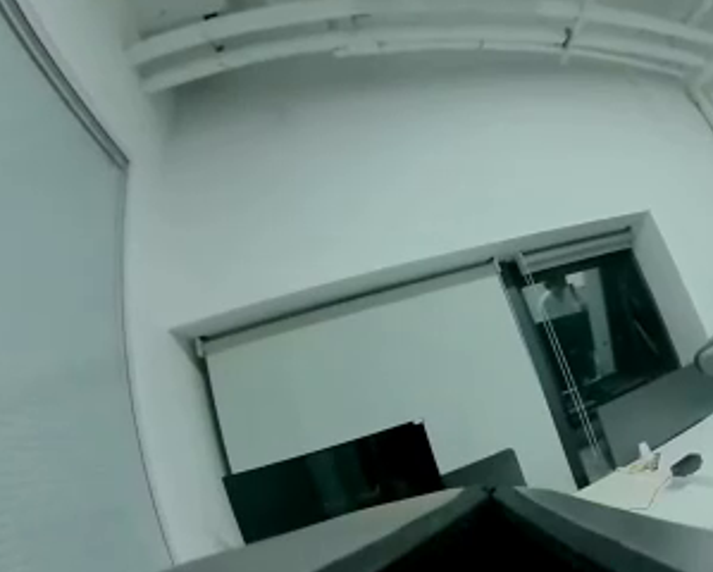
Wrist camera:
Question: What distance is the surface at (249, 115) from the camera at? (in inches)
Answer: 69.8 in

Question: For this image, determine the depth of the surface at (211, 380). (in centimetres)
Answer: 145.3 cm

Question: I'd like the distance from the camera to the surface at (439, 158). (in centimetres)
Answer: 157.5 cm

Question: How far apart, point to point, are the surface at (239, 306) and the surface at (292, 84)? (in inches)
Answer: 46.9 in

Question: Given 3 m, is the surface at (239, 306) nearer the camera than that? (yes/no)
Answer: Yes

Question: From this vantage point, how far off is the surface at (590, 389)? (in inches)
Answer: 54.1 in

